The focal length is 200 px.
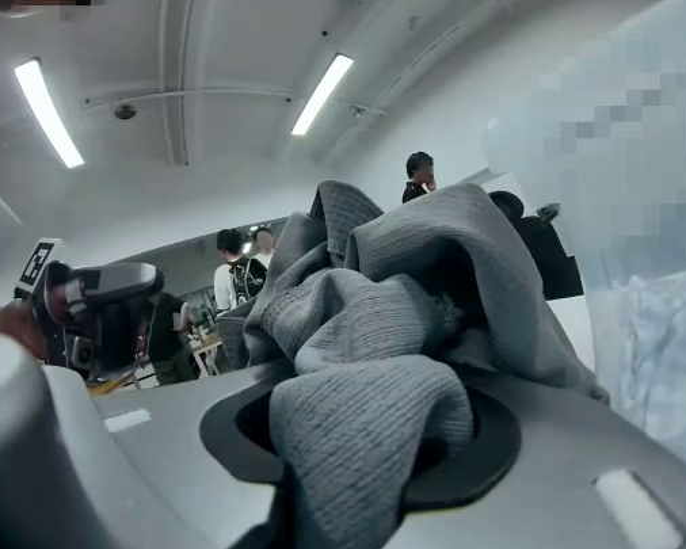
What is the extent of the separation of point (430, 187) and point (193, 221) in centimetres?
312.9

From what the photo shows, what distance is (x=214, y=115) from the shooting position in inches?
79.78

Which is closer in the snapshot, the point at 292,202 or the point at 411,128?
the point at 411,128

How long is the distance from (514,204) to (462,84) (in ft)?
8.385

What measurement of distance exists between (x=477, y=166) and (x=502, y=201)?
216.5 cm

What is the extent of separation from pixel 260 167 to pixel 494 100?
3669 mm

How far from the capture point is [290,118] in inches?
101.10

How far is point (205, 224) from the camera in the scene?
2694 millimetres

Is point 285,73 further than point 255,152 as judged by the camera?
No

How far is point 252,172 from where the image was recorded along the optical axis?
3.143m

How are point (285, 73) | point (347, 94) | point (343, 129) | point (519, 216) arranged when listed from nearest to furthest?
1. point (519, 216)
2. point (285, 73)
3. point (347, 94)
4. point (343, 129)

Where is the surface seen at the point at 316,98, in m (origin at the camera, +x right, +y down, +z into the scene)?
(-0.321, -1.910, 1.768)

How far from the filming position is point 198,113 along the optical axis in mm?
1841

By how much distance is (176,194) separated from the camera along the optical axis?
97.91 inches

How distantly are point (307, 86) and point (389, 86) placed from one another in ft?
3.656

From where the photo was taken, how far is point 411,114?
2.397 meters

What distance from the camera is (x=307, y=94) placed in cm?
215.0

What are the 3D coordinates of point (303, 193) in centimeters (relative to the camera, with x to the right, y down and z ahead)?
(-76.1, -150.2, 360.2)

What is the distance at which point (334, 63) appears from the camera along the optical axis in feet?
4.445

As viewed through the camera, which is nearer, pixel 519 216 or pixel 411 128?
pixel 519 216

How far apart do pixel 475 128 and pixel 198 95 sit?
3.374 meters

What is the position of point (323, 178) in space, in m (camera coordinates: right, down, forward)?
(-0.418, -1.939, 3.862)

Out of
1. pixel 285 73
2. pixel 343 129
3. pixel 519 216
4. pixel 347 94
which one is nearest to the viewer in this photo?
pixel 519 216
